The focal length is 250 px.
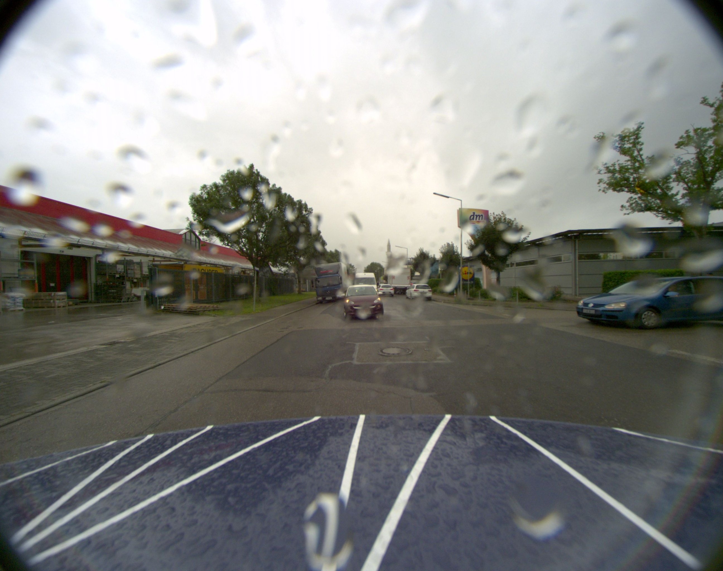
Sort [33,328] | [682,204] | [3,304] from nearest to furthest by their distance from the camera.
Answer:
1. [33,328]
2. [682,204]
3. [3,304]

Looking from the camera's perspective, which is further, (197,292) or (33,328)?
(197,292)

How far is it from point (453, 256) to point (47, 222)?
1481 inches

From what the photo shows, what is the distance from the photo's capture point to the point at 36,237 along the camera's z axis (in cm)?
1648

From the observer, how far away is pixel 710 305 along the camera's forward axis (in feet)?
23.1

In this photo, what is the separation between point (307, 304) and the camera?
72.7 feet

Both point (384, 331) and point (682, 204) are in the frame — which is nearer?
point (384, 331)

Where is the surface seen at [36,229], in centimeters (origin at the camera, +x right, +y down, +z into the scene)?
(-2605, -471, 2028)

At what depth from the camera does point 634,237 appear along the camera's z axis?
19.3 meters

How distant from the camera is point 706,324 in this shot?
26.4 ft

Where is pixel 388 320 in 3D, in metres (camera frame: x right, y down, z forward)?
(1.12, 1.36, 10.86)

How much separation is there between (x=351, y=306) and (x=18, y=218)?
2812cm

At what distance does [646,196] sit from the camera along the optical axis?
12.4 m

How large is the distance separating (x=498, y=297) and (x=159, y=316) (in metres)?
19.1

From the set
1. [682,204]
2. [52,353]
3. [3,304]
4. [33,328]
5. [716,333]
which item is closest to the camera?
[52,353]

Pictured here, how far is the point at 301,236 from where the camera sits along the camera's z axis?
21204 millimetres

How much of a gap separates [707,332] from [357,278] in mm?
18706

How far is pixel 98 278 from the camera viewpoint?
24.9 metres

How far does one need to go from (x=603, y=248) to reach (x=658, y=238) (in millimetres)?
4103

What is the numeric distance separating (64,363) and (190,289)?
17.1m

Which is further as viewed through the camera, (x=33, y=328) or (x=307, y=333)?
(x=33, y=328)

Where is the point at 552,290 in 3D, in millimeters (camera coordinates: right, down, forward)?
(11988, 153, 16038)

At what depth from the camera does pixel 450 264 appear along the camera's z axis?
3083 cm
